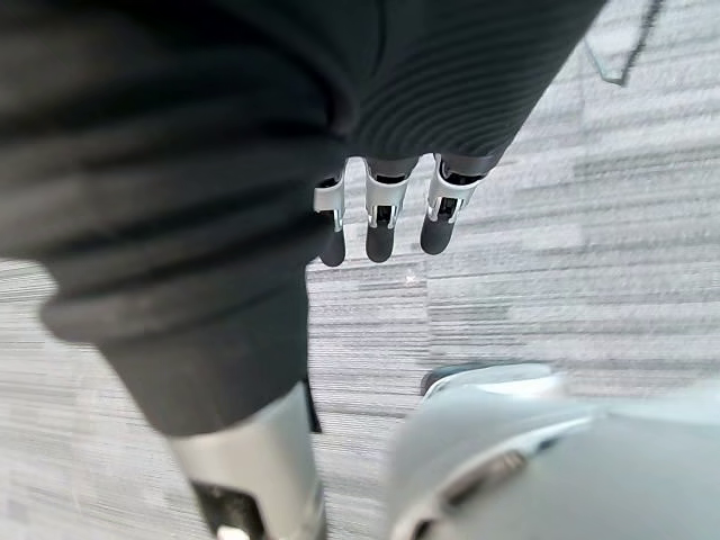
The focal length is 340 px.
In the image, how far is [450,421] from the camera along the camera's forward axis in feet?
0.732

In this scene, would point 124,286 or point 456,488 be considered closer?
point 124,286

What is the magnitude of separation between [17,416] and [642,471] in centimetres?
128.7

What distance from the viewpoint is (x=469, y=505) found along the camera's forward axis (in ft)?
0.524

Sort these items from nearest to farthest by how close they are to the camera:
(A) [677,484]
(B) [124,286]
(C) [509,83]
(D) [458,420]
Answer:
(B) [124,286], (C) [509,83], (A) [677,484], (D) [458,420]

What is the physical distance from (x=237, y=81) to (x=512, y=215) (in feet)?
1.794

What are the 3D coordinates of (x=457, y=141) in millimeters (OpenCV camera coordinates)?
(28, -39, 91)

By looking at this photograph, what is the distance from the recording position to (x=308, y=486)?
7.3 cm

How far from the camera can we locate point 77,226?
0.044 m

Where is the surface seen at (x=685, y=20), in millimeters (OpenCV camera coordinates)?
(469, -371, 456)

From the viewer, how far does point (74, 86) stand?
0.037 meters

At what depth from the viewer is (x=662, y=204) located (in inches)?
17.98

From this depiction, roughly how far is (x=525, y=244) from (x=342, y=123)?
1.709 feet

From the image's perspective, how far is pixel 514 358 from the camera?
1.639 feet

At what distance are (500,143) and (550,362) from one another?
0.475 m

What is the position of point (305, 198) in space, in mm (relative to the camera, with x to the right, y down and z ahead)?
(-8, -15, 58)

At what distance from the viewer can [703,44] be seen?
447 millimetres

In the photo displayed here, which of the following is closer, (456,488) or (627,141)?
(456,488)

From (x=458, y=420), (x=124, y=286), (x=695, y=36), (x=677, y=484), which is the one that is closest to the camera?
(x=124, y=286)

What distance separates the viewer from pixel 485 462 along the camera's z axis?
0.444ft

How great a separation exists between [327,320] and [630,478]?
51.0 centimetres

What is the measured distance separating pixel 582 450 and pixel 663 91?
0.570m
